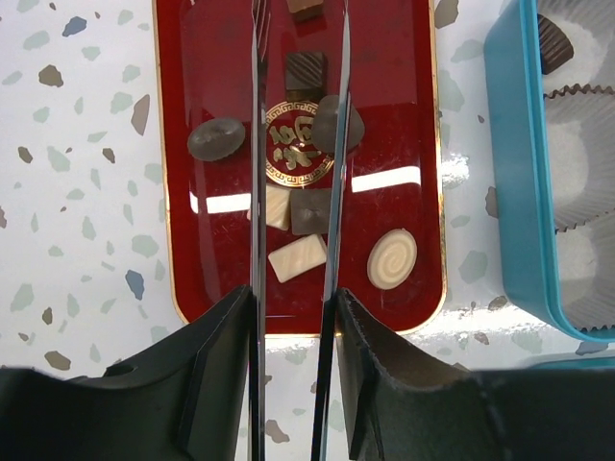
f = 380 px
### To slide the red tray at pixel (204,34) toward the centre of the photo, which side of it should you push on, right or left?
left

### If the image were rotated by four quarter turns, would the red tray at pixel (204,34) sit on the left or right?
left

